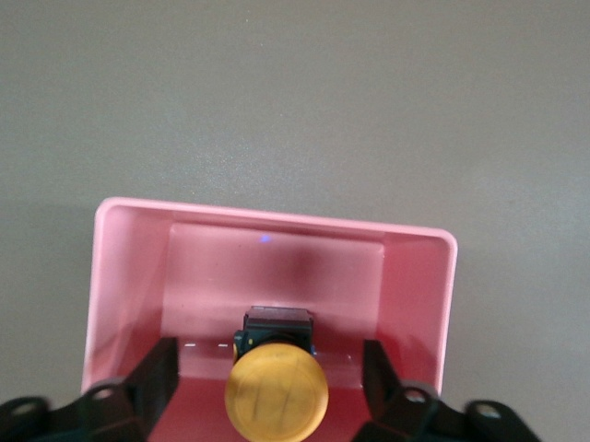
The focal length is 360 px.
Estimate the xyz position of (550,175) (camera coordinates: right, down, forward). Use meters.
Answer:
(0.161, -0.030, 0.225)

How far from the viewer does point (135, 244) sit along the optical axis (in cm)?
16.4

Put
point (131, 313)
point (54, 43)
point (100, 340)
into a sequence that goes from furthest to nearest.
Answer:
point (54, 43), point (131, 313), point (100, 340)

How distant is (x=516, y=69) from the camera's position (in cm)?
22.2

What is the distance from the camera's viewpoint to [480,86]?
221 millimetres

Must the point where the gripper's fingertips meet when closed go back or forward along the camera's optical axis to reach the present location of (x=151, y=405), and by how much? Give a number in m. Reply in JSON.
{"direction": "back", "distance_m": 0.040}

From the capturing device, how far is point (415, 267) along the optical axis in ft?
0.598

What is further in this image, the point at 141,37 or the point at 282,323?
the point at 141,37

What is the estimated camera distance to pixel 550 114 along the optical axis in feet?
0.735

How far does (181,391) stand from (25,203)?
5.52 inches

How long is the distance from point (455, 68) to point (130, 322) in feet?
0.766

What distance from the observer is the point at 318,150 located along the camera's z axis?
0.704 feet

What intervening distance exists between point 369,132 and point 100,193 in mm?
163

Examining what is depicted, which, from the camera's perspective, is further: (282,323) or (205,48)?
(205,48)

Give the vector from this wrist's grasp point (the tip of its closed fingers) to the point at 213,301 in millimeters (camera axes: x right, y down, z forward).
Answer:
(-39, -13, 48)

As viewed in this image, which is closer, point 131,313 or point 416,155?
point 131,313

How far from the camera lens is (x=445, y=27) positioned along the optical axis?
0.716 feet

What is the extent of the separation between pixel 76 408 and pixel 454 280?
20.3 centimetres

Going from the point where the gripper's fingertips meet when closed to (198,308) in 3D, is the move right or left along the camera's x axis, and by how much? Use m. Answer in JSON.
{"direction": "left", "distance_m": 0.048}

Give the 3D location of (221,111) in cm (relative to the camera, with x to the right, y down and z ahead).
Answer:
(-4.5, -6.5, 21.1)

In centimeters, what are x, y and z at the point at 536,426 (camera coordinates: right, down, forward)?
(15.4, 13.2, 22.8)

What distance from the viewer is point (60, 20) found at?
204 mm

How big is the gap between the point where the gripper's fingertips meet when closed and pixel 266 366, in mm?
34

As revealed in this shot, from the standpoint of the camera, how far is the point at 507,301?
0.225 metres

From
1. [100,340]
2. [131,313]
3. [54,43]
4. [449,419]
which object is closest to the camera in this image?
[449,419]

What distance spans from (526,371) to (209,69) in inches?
10.74
